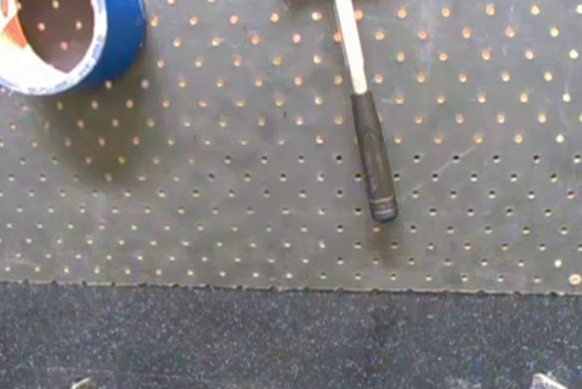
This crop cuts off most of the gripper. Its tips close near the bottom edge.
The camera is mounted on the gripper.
From the fingertips, the distance to the tape roll comes to 32.4 cm.
